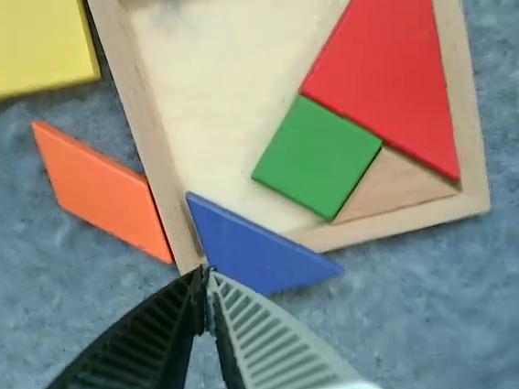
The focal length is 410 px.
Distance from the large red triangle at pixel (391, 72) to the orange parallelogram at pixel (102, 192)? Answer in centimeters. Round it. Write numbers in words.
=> eleven centimetres
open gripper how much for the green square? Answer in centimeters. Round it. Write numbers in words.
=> four centimetres
